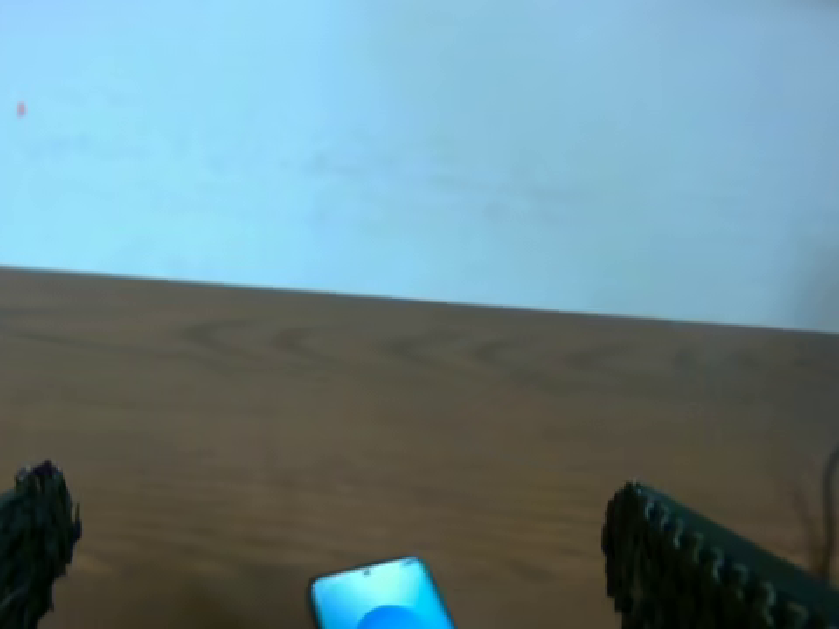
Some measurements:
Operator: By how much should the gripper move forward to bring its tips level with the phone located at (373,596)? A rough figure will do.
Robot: About 6 inches.
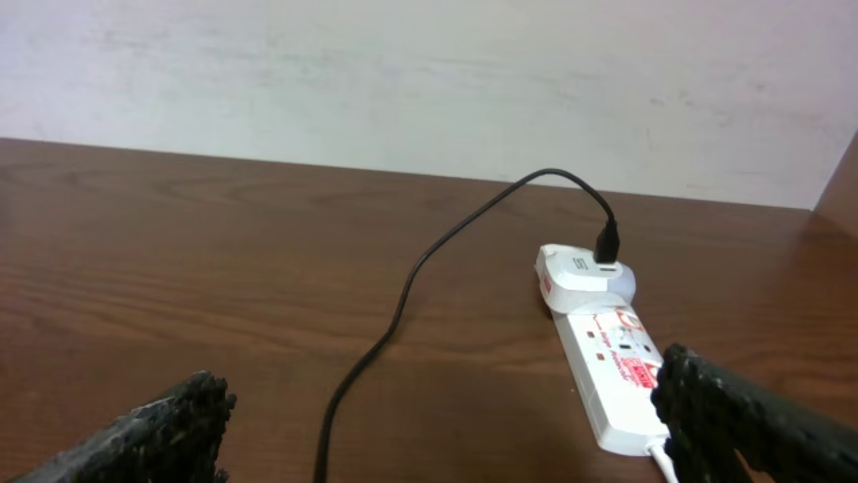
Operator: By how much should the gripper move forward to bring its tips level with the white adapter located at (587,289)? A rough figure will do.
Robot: About 9 inches.
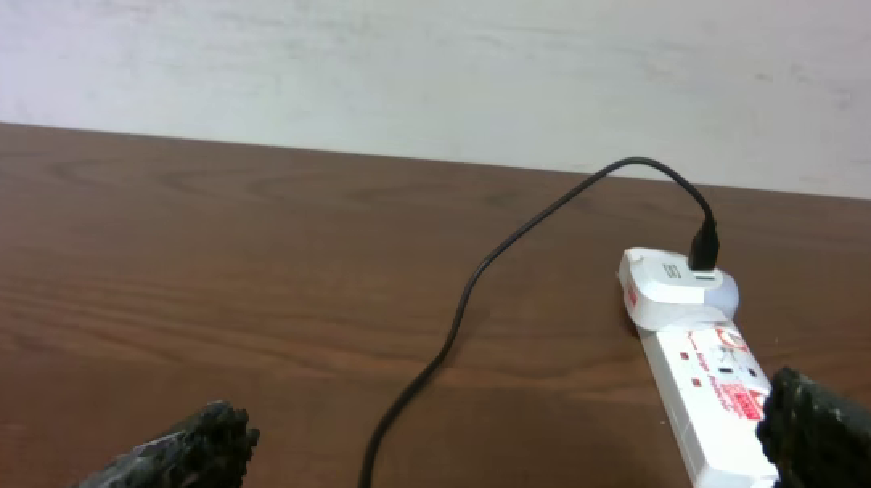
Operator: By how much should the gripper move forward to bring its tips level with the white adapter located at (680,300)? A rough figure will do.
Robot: About 9 inches.
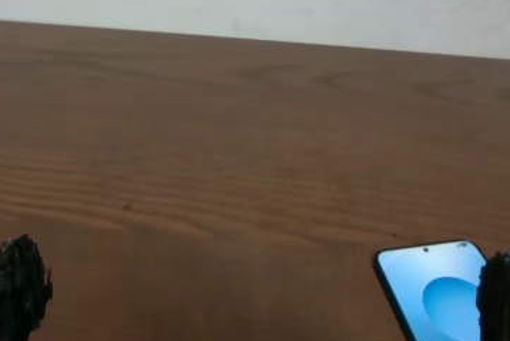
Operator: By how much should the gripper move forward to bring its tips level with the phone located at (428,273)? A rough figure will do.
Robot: About 6 inches.
